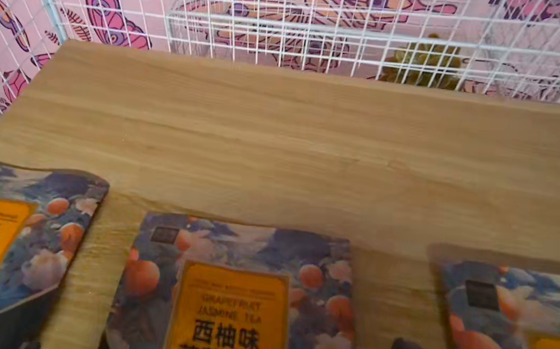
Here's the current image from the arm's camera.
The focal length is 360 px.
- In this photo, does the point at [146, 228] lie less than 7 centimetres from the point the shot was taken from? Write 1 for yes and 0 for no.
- 0
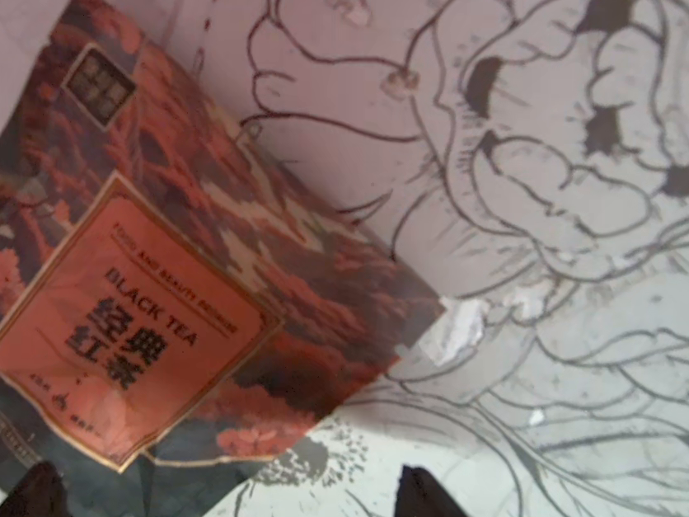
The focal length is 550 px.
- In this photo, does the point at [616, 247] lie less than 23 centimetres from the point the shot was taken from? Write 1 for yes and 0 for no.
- 1
